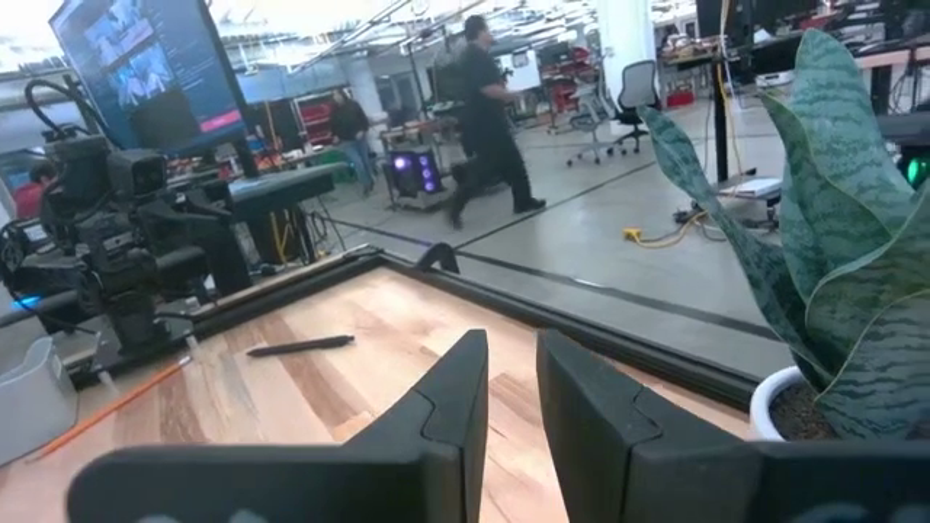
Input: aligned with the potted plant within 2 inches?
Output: No.
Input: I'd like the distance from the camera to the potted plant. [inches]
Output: 6.7 inches.
